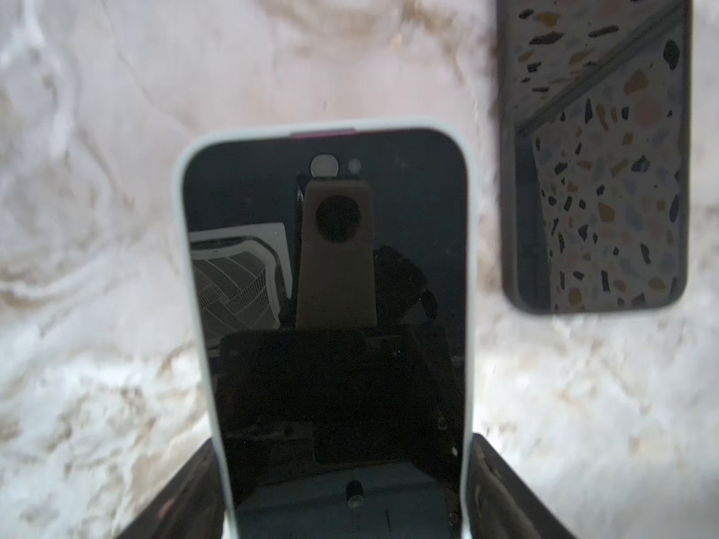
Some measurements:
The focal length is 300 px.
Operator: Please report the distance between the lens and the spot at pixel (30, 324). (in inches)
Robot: 6 in.
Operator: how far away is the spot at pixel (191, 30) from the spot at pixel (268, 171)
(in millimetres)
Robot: 119 mm.
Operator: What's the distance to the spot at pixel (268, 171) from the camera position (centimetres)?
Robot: 7 cm.
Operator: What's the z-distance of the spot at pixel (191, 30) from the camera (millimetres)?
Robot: 142 mm.
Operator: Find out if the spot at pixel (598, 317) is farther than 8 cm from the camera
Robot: Yes.
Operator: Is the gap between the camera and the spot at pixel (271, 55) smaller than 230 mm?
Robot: Yes.
